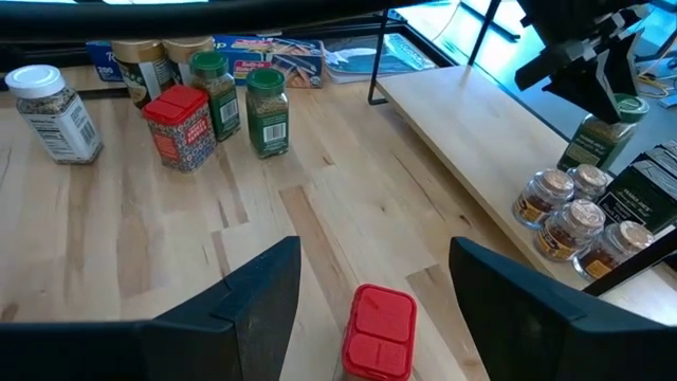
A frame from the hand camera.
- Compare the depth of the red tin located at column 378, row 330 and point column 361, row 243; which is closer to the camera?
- The red tin located at column 378, row 330 is in front.
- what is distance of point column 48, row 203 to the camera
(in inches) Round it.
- Its depth is about 15 in.
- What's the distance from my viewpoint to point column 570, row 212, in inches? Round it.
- Looks like 12 in.
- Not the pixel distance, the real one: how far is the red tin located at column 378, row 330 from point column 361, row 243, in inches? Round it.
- Straight line: 6 in.
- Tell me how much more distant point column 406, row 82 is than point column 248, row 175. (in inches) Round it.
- Around 4 in deeper.
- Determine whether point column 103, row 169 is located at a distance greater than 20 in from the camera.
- No.
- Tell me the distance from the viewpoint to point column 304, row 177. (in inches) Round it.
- 17 in.
